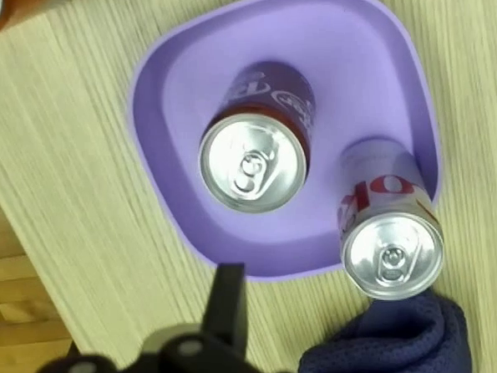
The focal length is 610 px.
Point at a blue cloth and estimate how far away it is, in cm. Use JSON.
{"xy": [393, 365], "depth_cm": 44.0}
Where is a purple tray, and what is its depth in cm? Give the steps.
Position in the image: (318, 27)
Endpoints: (153, 183), (426, 84)
Span in pixels = sqrt((426 - 153)**2 + (183 - 84)**2) = 290 px
Real span ~ 18.5 cm
Depth = focal length * real span / span in pixels = 610 * 18.5 / 290 = 38.9 cm
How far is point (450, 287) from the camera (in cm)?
45.2
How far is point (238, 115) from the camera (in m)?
0.294
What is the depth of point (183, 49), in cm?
38.5
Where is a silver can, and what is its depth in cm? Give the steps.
Position in the image: (388, 223)
Endpoints: (339, 222), (434, 215)
Span in pixels = sqrt((434 - 339)**2 + (222 - 215)**2) = 95 px
Real span ~ 5.1 cm
Depth = focal length * real span / span in pixels = 610 * 5.1 / 95 = 32.7 cm
